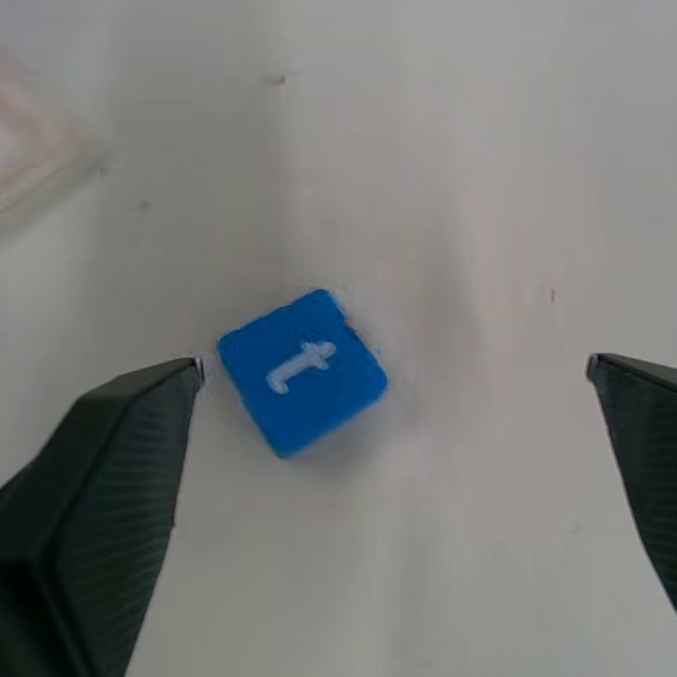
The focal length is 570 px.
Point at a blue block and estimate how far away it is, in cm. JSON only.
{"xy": [305, 373], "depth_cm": 14.5}
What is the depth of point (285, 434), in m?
0.139
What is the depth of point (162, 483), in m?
0.084
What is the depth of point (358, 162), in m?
0.198
